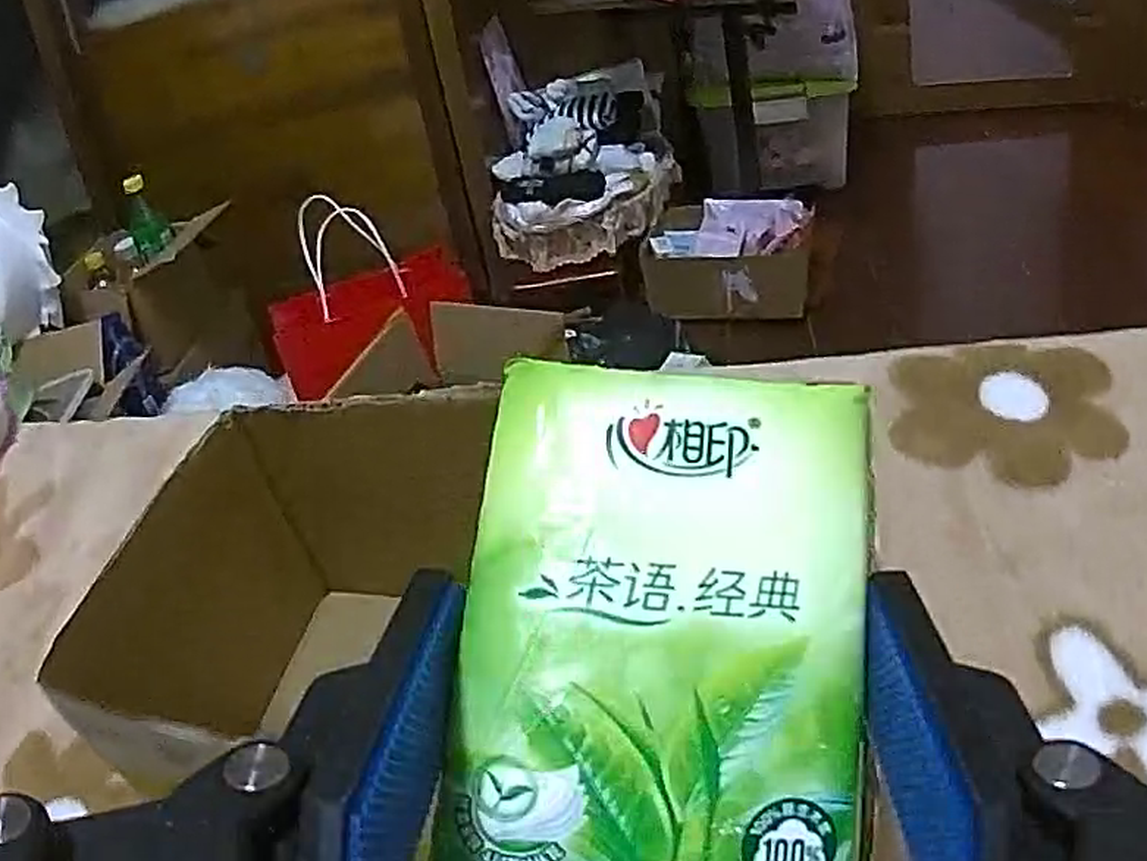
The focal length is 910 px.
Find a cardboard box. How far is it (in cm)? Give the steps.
Location: (758, 282)
Endpoints: (643, 285), (807, 273)
Size in the image = √((807 - 643)² + (285 - 273)²) = 164 px
Physical size ≈ 23.4 cm
Distance = focal length × physical size / size in the image = 910 × 23.4 / 164 = 129.8 cm
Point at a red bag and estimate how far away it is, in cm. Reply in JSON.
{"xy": [317, 329], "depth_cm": 92.4}
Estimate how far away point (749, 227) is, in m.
1.311
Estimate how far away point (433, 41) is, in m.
1.248
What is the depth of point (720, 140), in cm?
154.0
